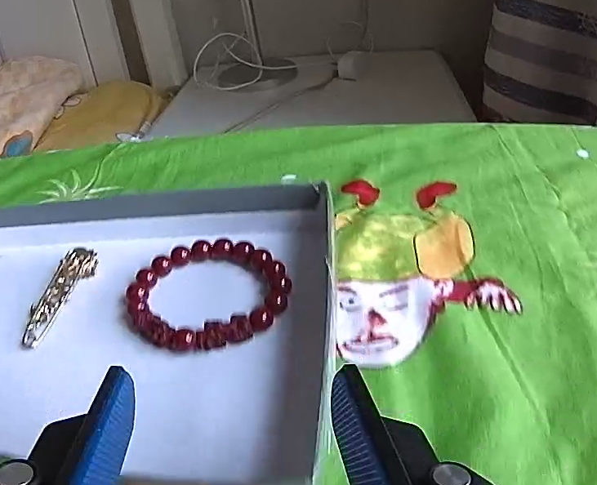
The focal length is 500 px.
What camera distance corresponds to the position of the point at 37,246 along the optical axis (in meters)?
0.299

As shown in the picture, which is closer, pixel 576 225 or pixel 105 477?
pixel 105 477

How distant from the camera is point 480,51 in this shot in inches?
37.33

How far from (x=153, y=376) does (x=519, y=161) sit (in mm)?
276

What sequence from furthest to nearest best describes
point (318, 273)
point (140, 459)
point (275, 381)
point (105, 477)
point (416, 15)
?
point (416, 15) → point (318, 273) → point (275, 381) → point (140, 459) → point (105, 477)

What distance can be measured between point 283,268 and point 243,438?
3.59 inches

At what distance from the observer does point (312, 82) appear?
855mm

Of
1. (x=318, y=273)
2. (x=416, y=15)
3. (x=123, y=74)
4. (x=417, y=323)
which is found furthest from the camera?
(x=123, y=74)

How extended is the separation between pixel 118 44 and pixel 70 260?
859mm

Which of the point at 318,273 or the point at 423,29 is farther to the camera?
the point at 423,29

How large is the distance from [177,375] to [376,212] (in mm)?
151

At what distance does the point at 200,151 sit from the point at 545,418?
30.2cm

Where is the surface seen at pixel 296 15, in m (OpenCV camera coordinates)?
(0.005, -0.457, 0.943)

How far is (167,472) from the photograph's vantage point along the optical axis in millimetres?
175

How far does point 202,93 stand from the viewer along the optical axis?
0.888 meters

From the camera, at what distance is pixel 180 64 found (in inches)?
39.36

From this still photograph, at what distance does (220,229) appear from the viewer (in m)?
0.282

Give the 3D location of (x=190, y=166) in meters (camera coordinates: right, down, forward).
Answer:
(-0.079, -0.056, 0.365)

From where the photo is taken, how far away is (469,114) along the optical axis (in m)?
0.721

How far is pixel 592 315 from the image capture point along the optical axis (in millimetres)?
215

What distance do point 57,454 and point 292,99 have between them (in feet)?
2.552

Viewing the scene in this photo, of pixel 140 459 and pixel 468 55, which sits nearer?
pixel 140 459

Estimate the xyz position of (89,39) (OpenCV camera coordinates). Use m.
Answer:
(-0.440, -0.446, 0.960)
